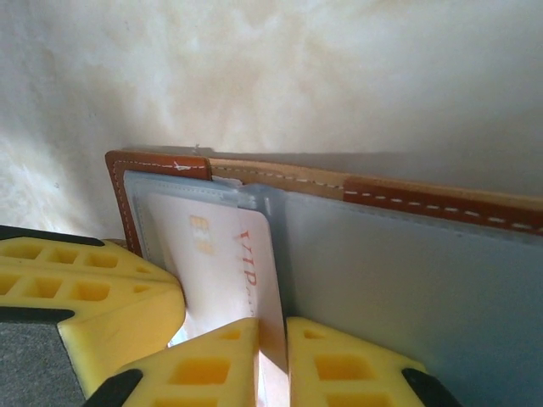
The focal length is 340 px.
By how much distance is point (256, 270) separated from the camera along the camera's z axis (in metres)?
0.087

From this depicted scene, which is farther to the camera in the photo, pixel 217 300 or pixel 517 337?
pixel 217 300

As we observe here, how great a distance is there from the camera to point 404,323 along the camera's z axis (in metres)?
0.073

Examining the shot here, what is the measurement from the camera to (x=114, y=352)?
0.308ft

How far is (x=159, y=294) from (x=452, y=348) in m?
0.083

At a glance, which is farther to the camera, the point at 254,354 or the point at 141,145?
the point at 141,145

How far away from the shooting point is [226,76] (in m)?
0.083

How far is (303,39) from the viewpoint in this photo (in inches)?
2.67

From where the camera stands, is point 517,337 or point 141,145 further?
point 141,145

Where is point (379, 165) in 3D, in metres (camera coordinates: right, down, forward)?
(0.022, -0.008, 0.067)

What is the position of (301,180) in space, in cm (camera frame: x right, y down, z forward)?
(0.7, -0.6, 7.6)

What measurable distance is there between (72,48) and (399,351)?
0.482 ft

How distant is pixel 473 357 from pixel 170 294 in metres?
0.086

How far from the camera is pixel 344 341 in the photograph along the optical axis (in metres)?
0.075

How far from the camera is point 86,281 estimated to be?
101 mm

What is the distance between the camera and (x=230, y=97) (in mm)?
85

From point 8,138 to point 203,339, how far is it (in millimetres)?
214

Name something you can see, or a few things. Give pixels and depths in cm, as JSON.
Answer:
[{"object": "pale whitish-pink credit card", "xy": [222, 254], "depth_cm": 9.4}]
